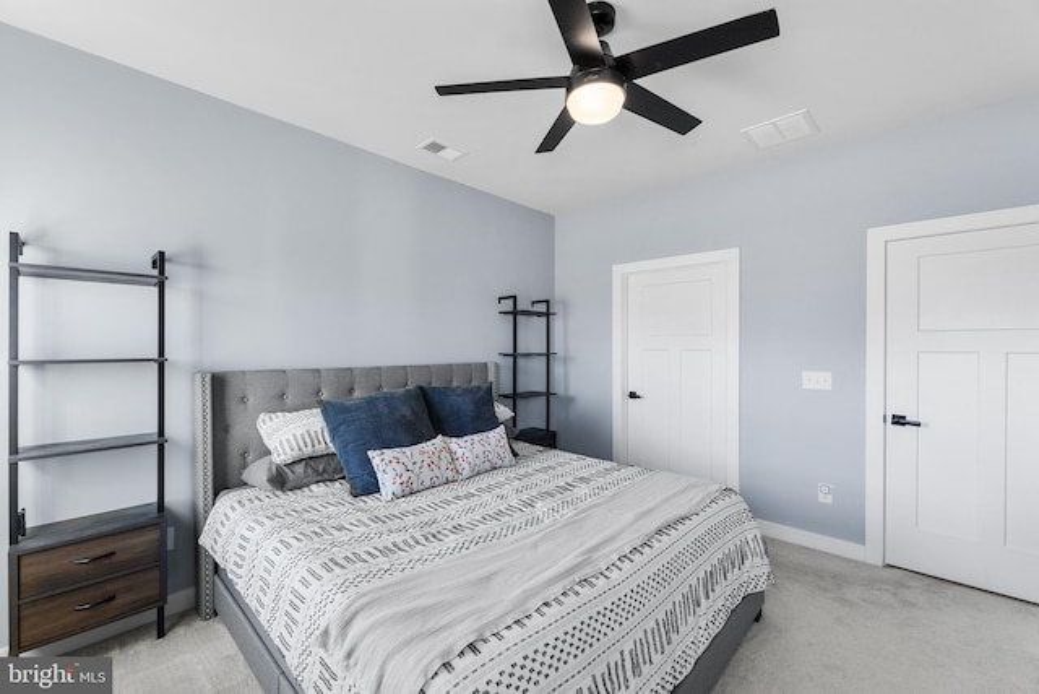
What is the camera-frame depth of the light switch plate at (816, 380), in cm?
312.1
